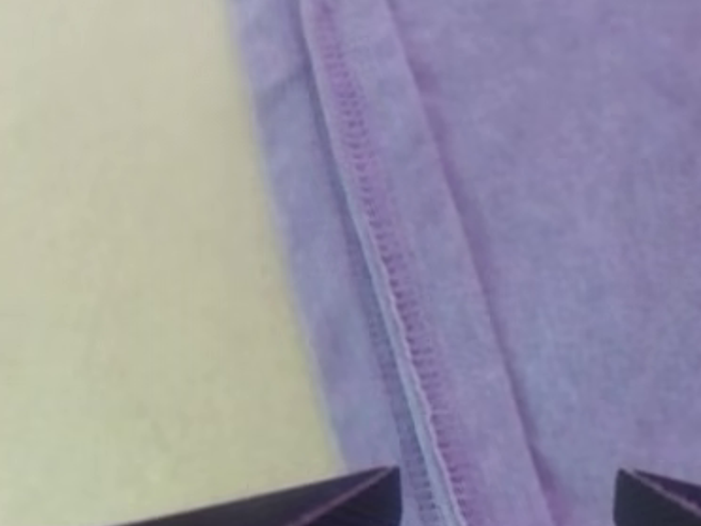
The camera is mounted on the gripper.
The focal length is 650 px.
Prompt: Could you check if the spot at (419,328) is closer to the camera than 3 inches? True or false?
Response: false

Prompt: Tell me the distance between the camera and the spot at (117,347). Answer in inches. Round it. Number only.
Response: 6

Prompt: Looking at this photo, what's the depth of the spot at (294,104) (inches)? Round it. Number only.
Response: 6

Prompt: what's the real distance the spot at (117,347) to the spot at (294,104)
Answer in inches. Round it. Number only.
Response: 3

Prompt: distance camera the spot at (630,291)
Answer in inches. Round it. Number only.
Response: 6

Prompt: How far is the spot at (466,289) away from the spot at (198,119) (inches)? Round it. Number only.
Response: 3

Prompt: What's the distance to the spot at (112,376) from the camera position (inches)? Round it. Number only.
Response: 6

